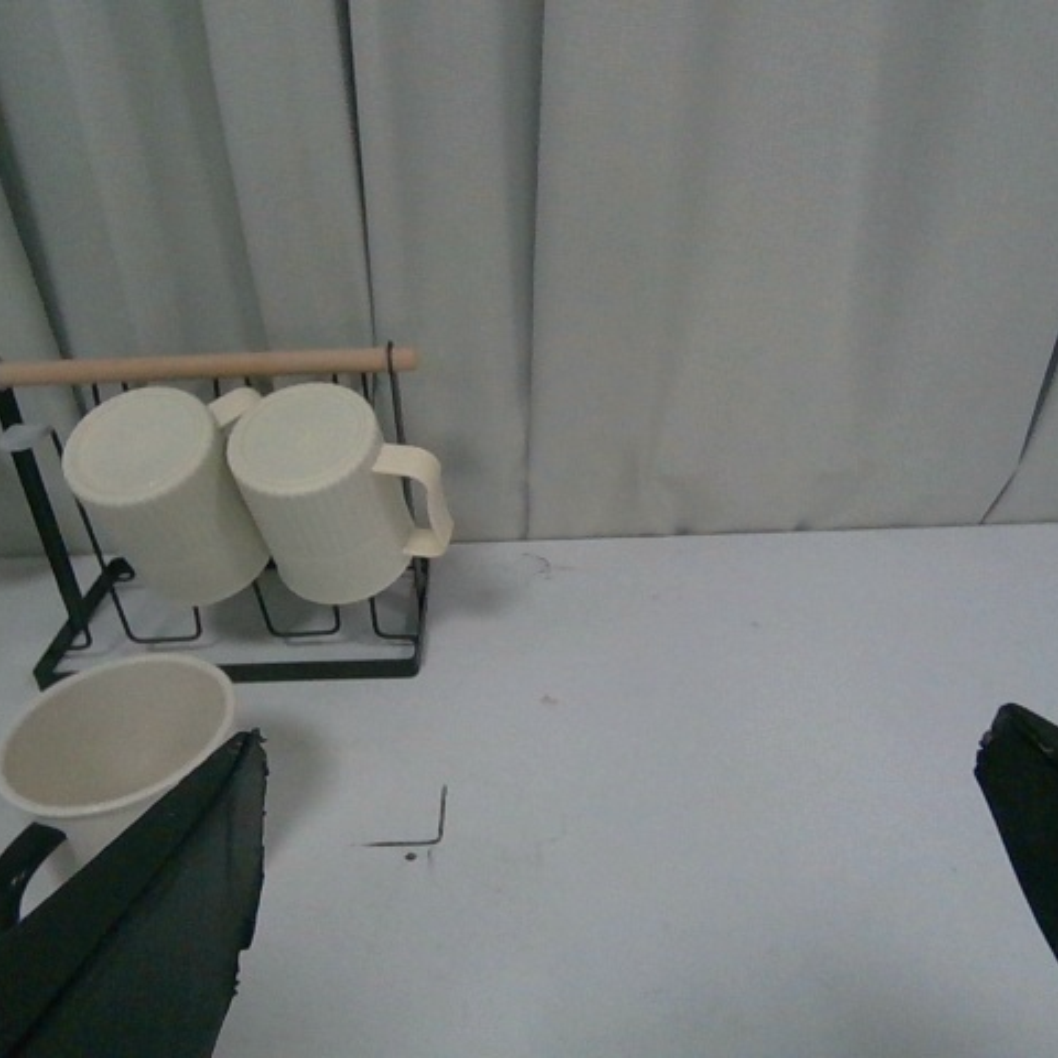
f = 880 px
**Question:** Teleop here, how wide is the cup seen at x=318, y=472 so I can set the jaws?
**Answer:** 0.088m

